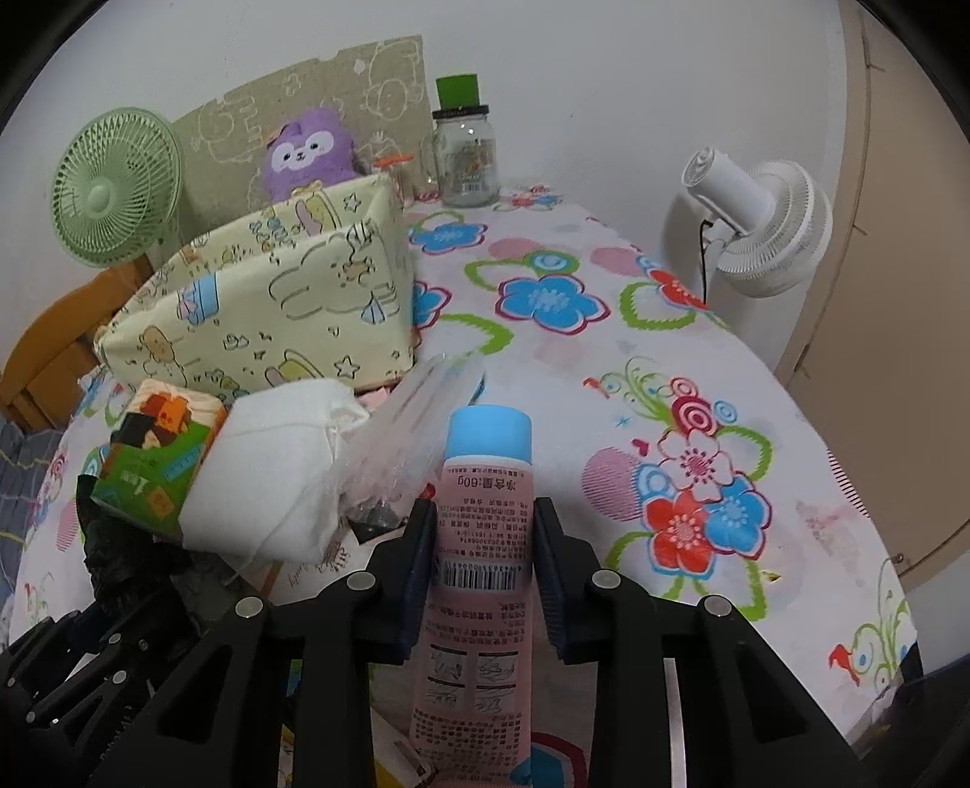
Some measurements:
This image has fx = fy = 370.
> If the purple plush toy were pushed straight away from the blue cap at (x=493, y=430), which way would it move from the camera's view, right or left?
Left
> Which way does the purple plush toy slide in the picture if it's pulled away from the blue cap at (x=493, y=430), right or left?
Left
> If a depth image from this camera shows near things brighter, would the purple plush toy appear darker than the blue cap at (x=493, y=430)?
Yes
